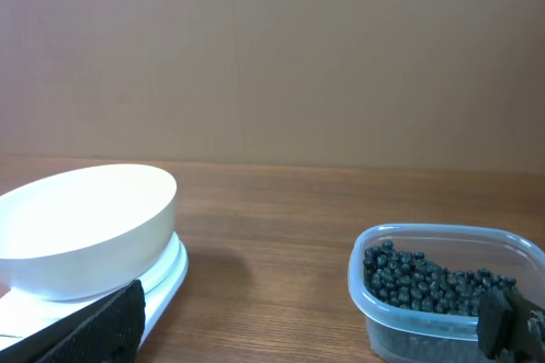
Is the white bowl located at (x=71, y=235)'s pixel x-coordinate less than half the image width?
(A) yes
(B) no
(A)

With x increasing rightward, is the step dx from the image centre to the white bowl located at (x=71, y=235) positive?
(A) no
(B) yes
(A)

